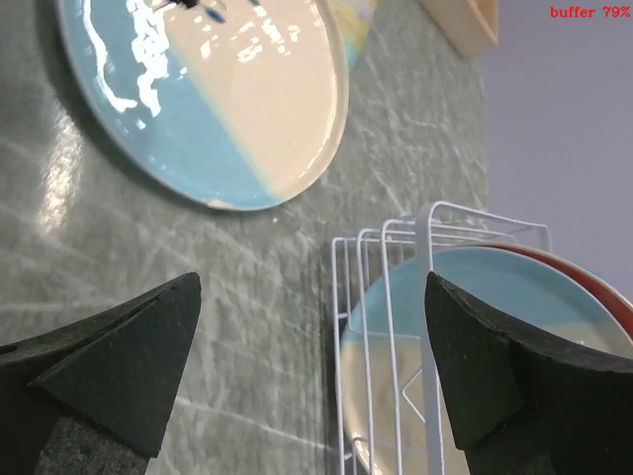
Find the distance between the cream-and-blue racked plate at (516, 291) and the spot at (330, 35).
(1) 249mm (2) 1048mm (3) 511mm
(1) 249mm
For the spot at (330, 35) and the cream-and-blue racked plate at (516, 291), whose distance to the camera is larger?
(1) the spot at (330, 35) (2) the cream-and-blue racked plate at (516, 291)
(1) the spot at (330, 35)
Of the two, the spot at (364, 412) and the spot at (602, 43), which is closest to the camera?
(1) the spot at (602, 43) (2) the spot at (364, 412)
(2) the spot at (364, 412)
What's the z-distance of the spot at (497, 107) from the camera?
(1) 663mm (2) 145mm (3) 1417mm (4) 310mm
(1) 663mm
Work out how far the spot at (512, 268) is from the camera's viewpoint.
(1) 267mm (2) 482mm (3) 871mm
(1) 267mm
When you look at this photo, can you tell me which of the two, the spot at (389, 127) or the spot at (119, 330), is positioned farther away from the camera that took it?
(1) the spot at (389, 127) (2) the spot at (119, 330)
(1) the spot at (389, 127)
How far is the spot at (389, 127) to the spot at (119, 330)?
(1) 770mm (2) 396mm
(2) 396mm
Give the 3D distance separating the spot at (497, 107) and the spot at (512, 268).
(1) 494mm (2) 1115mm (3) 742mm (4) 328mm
(1) 494mm
